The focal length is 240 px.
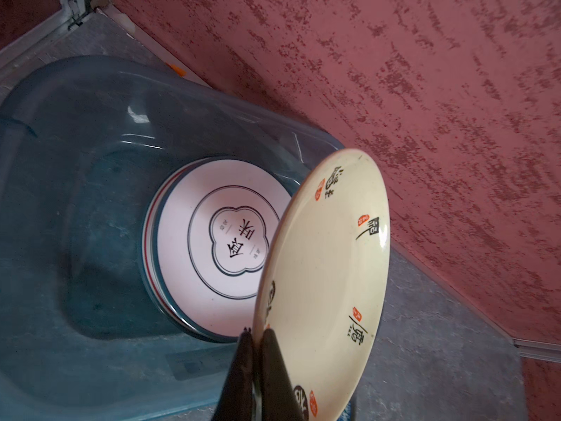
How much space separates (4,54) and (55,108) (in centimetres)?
20.2

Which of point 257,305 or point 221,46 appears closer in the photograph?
point 257,305

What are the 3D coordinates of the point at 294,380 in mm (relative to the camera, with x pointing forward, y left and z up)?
(136, -7, -90)

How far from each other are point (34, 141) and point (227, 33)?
0.779ft

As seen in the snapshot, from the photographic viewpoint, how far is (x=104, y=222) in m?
0.219

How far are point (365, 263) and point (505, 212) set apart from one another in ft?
1.031

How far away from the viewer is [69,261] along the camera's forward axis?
196 millimetres

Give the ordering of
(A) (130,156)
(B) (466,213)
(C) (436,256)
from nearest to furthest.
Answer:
(A) (130,156), (B) (466,213), (C) (436,256)

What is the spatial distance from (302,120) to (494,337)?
699 mm

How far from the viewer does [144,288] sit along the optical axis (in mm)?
227

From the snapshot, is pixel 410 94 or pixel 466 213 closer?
pixel 410 94

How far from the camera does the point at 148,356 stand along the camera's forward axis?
0.708 ft

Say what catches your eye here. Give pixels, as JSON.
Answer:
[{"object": "bin", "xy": [31, 218]}]

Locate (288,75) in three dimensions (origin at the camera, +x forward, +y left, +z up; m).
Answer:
(0.307, -0.008, 0.162)

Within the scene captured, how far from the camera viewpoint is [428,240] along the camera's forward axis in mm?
490

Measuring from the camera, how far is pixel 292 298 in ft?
0.406

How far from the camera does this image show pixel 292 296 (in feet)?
0.405

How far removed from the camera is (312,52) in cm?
27.6
